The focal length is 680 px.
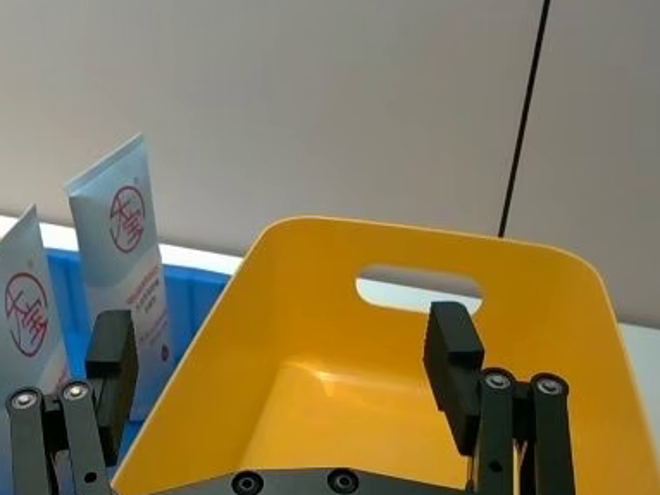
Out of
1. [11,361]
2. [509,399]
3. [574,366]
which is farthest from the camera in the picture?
[574,366]

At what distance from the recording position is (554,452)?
149 millimetres

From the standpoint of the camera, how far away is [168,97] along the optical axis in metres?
0.53

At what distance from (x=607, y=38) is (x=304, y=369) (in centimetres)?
28.3

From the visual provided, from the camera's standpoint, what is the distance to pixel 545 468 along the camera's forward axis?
0.15 m

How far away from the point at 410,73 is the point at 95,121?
0.27 meters

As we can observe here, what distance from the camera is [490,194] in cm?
50.2

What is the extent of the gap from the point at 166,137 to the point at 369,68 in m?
0.18

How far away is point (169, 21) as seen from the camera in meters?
0.50

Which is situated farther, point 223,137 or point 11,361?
point 223,137

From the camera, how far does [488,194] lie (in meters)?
0.50

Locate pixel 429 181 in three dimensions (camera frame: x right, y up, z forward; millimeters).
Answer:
(72, 48, 510)

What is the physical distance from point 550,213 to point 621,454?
23.5 centimetres

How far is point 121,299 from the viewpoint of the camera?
36.8 centimetres

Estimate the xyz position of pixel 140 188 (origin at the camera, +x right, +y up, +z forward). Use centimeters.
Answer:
(-10.6, 3.3, 36.8)

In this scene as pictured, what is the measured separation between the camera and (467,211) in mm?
513

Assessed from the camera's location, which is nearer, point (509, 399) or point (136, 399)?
point (509, 399)

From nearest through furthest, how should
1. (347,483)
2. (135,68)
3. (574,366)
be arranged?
(347,483) → (574,366) → (135,68)

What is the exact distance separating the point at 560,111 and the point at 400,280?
185 mm

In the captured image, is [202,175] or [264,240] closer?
[264,240]

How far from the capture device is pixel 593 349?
354 millimetres

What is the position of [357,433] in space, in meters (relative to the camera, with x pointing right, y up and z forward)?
(0.016, -0.116, 0.424)

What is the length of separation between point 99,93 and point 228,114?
0.12 metres
